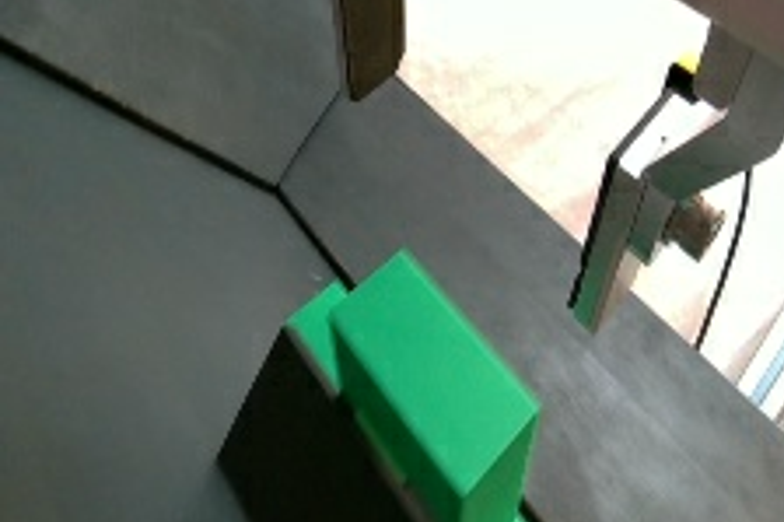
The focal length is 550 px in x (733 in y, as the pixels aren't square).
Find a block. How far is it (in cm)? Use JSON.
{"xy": [414, 373], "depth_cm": 15.8}
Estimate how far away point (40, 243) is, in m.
0.229
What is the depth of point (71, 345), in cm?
19.9
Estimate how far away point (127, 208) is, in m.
0.307
